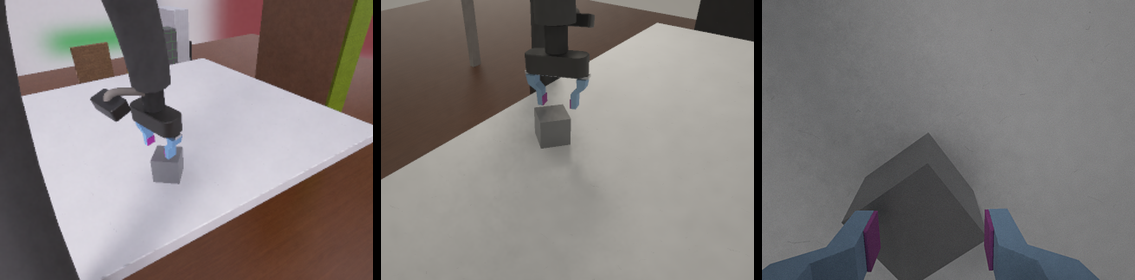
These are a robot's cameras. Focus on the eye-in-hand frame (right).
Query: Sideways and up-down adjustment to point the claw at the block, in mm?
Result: left 7mm, up 3mm
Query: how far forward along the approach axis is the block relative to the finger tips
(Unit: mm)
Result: 13mm
